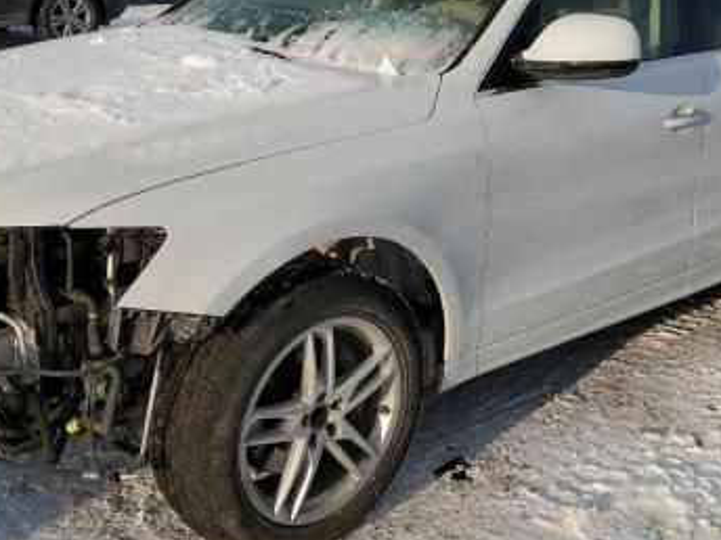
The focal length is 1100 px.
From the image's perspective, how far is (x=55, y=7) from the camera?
34.4 ft

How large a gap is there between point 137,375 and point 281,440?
42 cm

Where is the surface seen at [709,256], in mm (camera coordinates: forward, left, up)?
(4214, -1329, 54)

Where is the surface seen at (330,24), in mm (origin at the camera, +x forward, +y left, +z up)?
(3593, 101, 816)

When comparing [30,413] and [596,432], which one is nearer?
[30,413]

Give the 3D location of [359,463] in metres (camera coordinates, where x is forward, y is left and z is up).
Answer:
(3.11, 0.00, -0.54)

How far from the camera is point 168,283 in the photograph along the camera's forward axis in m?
2.55

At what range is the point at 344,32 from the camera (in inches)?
139

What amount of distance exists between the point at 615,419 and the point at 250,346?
1.76 metres

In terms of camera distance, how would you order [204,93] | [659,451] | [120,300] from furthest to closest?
[659,451], [204,93], [120,300]

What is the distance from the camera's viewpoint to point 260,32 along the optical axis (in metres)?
3.71

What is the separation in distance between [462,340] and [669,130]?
3.72ft

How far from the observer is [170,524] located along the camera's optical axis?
3.20 m

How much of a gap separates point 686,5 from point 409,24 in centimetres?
121

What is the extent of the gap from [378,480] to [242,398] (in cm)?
64

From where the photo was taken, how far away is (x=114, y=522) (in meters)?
3.19

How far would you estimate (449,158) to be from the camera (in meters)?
3.06

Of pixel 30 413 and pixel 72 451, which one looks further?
pixel 72 451

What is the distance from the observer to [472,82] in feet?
10.5

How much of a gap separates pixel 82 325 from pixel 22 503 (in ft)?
2.91

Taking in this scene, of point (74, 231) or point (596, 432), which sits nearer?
point (74, 231)

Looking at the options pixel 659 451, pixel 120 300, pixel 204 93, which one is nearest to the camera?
pixel 120 300

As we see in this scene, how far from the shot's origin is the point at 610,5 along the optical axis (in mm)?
3770
